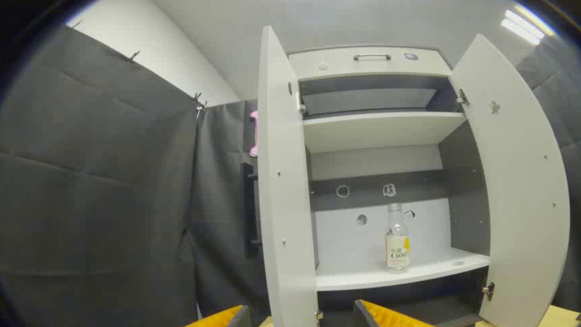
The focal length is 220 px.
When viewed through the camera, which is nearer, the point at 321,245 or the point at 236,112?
the point at 321,245

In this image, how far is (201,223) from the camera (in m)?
0.985

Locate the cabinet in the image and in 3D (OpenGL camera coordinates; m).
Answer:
[377,132], at (0.269, 0.117, -0.639)

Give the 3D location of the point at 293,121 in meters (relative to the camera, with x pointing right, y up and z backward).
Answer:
(0.006, 0.097, -0.428)

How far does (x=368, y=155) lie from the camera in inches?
30.51

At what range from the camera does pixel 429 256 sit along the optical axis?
21.86 inches

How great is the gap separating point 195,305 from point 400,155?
1192 mm

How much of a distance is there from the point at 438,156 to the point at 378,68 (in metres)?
0.450

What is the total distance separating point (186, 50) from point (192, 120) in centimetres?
123.8

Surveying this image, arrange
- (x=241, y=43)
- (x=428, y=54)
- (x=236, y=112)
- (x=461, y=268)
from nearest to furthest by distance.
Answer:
(x=461, y=268) → (x=428, y=54) → (x=236, y=112) → (x=241, y=43)

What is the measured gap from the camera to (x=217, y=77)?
2421 millimetres

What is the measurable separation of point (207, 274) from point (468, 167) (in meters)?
1.202

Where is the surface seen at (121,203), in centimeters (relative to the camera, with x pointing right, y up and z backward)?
(-67.5, -14.5, -65.8)

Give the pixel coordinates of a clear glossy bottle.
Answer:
(397, 237)

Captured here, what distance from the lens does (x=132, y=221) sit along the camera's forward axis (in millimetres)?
676

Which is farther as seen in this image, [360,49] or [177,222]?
[177,222]

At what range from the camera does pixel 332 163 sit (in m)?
0.797

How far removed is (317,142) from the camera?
719 millimetres

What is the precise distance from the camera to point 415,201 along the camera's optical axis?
68.8 centimetres
